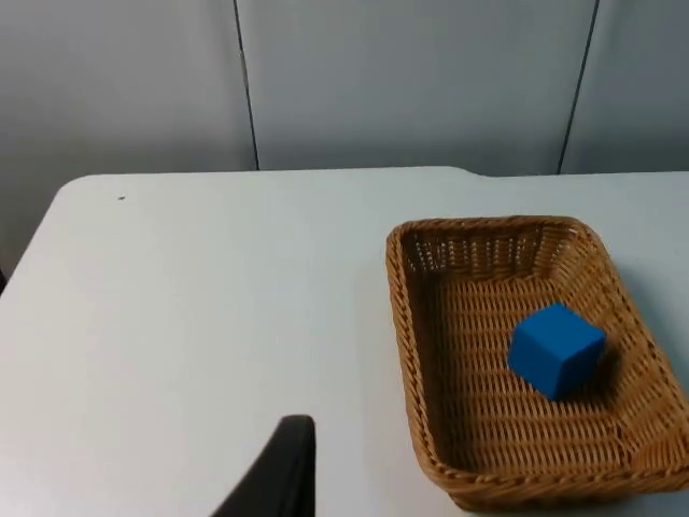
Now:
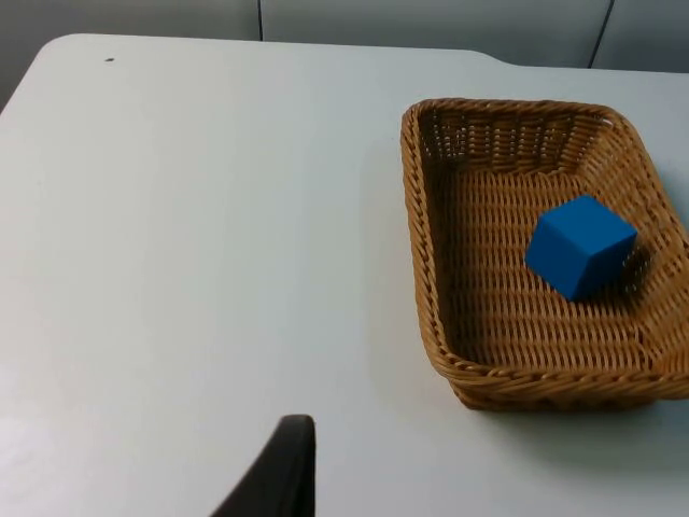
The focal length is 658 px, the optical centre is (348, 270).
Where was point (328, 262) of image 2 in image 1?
[327, 376]
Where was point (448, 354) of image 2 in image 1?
[438, 464]
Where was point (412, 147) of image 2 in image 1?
[397, 267]
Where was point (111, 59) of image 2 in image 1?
[123, 198]
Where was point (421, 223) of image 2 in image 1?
[408, 338]
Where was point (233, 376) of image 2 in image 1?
hidden
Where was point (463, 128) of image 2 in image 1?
[443, 244]
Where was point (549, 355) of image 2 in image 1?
[535, 455]
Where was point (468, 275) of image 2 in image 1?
[456, 381]
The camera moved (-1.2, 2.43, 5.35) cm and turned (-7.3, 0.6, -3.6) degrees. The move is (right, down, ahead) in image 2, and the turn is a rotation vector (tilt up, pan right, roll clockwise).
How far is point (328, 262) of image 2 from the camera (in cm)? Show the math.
Match in image 1: (327, 376)
Lens distortion: small
Corrected for the turn = (327, 376) rotated by (7.3, -0.6, 3.6) degrees = (316, 290)
Shift in y = 290 - 262 = 28 px
Pixels from centre = 290 - 270 = 20 px
Depth = (focal length * move down - pixels from centre * move ahead) / shift = (658 * 2.43 - 20 * 5.35) / 28 = (1598.94 - 107) / 28 = 1491.94 / 28 = 53.3 cm
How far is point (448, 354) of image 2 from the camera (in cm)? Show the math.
Match in image 1: (438, 464)
Lens distortion: small
Corrected for the turn = (438, 464) rotated by (7.3, -0.6, 3.6) degrees = (419, 380)
Shift in x = 419 - 448 = -29 px
Pixels from centre = 419 - 348 = 71 px
Depth = (focal length * move right - pixels from centre * move ahead) / shift = (658 * (-1.2) - 71 * 5.35) / (-29) = (-789.6 - 379.85) / (-29) = -1169.45 / (-29) = 40.3 cm
